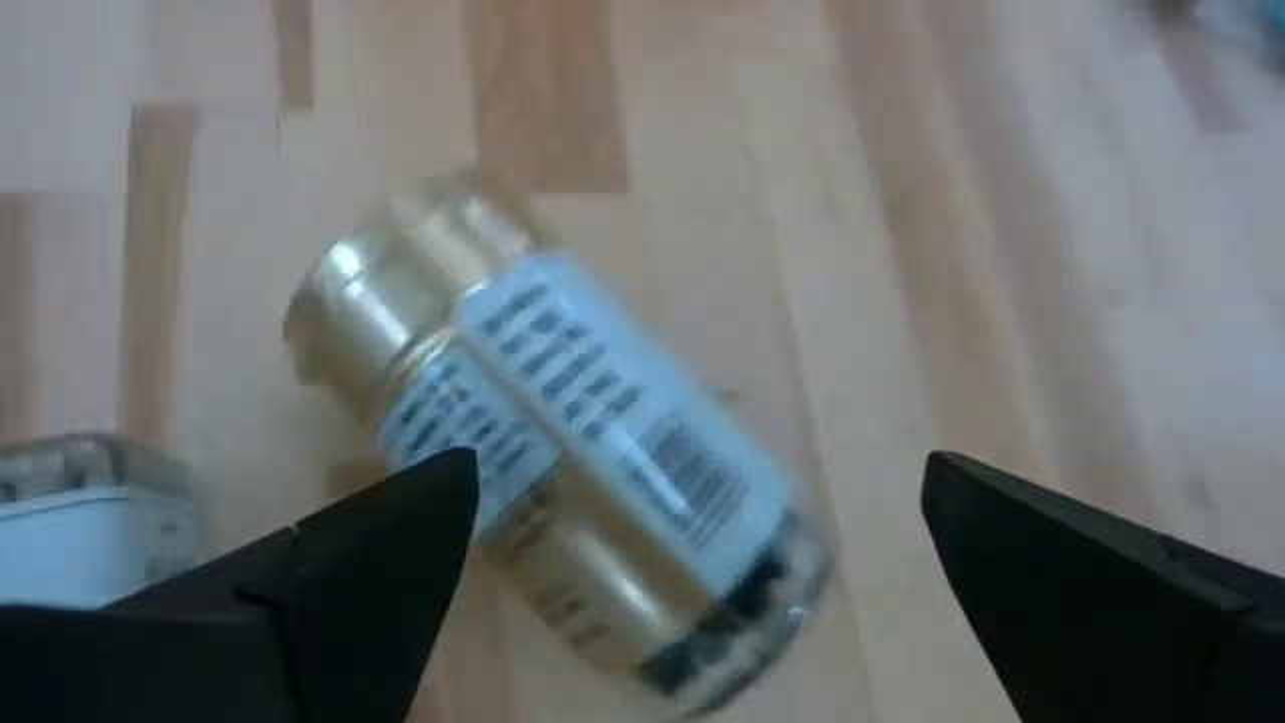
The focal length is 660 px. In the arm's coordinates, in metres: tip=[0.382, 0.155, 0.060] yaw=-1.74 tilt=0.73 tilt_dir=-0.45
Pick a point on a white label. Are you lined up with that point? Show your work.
White label: pixel (547, 460)
Spot straight below the gripper: (686, 487)
Gap right in the image ≈ -0.025 m
Gap up in the image ≈ 0.004 m
Image right, in the arm's axes = (cos(yaw), sin(yaw)) = (cos(-1.74), sin(-1.74)) = (-0.168, -0.986)
Image up, in the arm's axes = (-sin(yaw), cos(yaw)) = (0.986, -0.168)
Move = gap right × image right + gap up × image up = -0.025 × (-0.168, -0.986) + 0.004 × (0.986, -0.168) = (0.008, 0.024) m
Goal = tip + move = (0.382, 0.155) + (0.008, 0.024) = (0.390, 0.179) m
Length of the move = √(0.008² + 0.024²) = 0.025 m
Lined up (within 0.02 m)? 0.025 ≥ 0.02, so no
